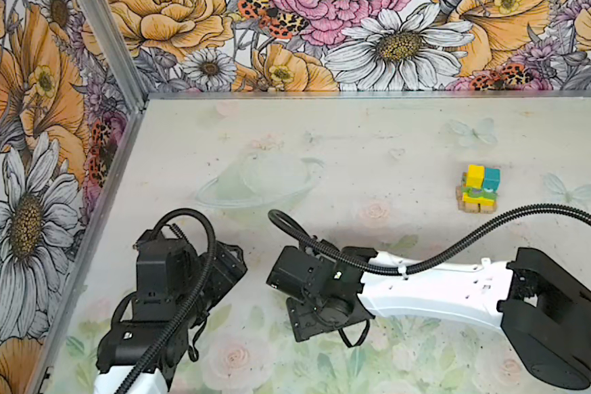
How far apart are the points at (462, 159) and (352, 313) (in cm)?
57.2
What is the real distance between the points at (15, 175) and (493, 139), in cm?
92.6
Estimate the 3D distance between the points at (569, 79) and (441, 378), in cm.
78.6
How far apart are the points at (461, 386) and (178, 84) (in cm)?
91.9
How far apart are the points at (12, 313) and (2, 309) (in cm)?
2.4
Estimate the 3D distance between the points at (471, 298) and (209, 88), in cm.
93.9
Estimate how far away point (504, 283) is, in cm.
51.7
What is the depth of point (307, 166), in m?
1.109
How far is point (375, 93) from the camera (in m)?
1.286
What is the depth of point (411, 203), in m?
1.053
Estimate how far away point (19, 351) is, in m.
0.849
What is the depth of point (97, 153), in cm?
110.0
